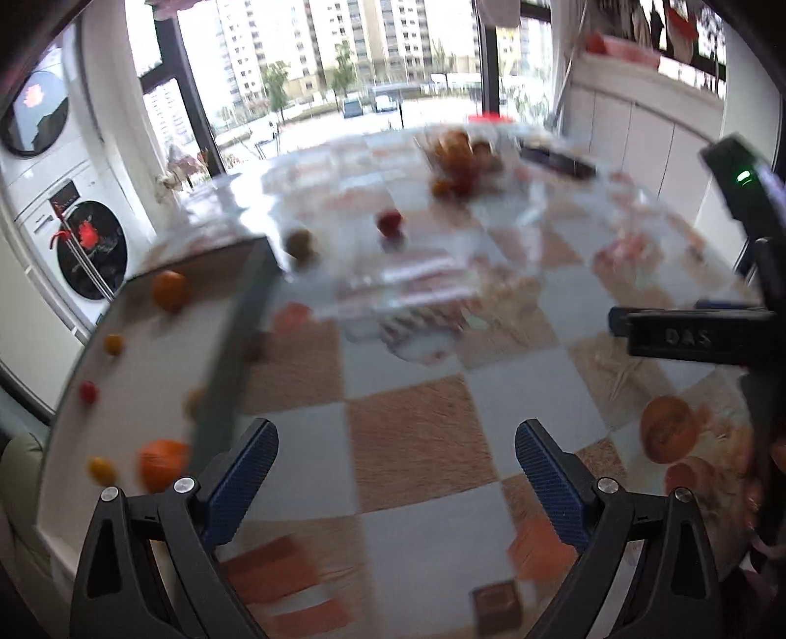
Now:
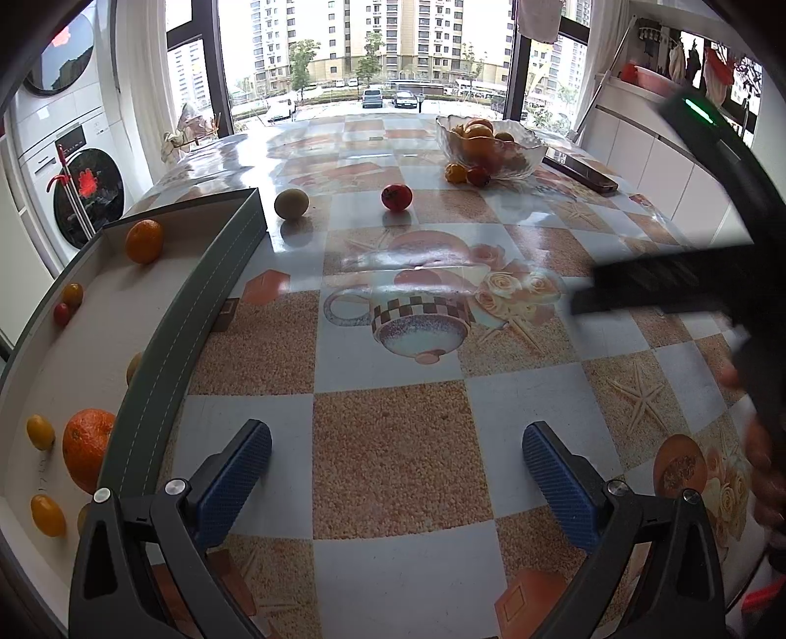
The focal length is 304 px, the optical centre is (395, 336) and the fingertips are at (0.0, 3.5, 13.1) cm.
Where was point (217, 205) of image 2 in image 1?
[230, 252]
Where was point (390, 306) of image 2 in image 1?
[395, 321]
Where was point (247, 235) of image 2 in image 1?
[263, 275]
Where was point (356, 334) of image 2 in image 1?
[371, 348]
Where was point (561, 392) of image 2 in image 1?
[547, 372]
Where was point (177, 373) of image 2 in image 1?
[226, 401]
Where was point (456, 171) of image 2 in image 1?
[439, 186]
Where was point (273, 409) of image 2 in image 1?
[312, 417]
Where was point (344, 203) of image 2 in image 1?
[344, 232]
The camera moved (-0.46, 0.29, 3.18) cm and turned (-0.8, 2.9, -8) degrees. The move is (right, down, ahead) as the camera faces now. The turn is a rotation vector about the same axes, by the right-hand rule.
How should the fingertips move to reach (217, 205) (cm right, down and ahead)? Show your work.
Match in image 1: (230, 252)
Lens distortion: too large to triangulate
Depth by eye ≈ 18.6 cm
Right of the camera ≈ -13.5 cm
Down from the camera ≈ -9.9 cm
Offset = (right, down, depth) − fingertips = (-13.5, -9.9, 18.6) − (0.0, 3.5, 13.1) = (-13.5, -13.4, 5.5) cm
If I closed now, would that point be between the fingertips? no
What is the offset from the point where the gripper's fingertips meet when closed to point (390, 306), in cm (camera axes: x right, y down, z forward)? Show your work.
Match in image 1: (395, 321)
Lens distortion: small
Without the rotation = (395, 321) rotated by (0.8, -2.9, 8) degrees = (382, 316)
Shift in y = 316 − 306 = 10 px
Pixels from centre = 316 − 336 = -20 px
Depth = (focal length × move down − pixels from centre × move ahead) ÷ shift = (304 × 0.29 − (-20) × 3.18) ÷ 10 = (88.16 − (-63.6)) ÷ 10 = 151.76 ÷ 10 = 15.2 cm
Right of the camera = (x − centre x) × depth ÷ focal length = (390 − 395) × 15.2 ÷ 304 = -0.2 cm
Down from the camera = (y − centre y) × depth ÷ focal length = (306 − 336) × 15.2 ÷ 304 = -1.5 cm
Offset = (right, down, depth) − fingertips = (-0.2, -1.5, 15.2) − (0.0, 3.5, 13.1) = (-0.2, -5.0, 2.1) cm
If I closed now, would that point be between the fingertips? no
